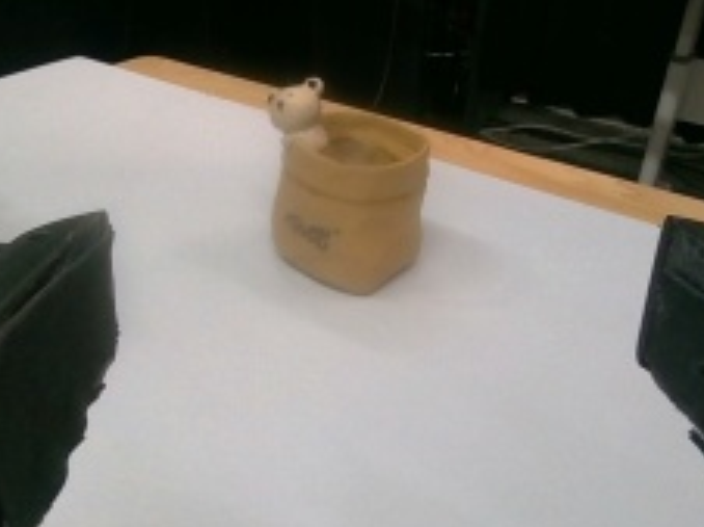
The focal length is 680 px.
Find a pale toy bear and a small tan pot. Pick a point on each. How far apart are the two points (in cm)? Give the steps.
Pale toy bear: at (294, 104), depth ~ 34.1 cm
Small tan pot: at (347, 219), depth ~ 34.1 cm
Difference across the image ~ 6.4 cm
Depth difference = 34.1 - 34.1 = 0.0 cm
Straight-line distance = sqrt(difference across the image**2 + depth difference**2) = sqrt(6.4**2 + 0.0**2) = 6.4 cm
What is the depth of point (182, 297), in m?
0.362
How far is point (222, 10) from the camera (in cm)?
165.8
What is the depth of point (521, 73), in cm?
228.4
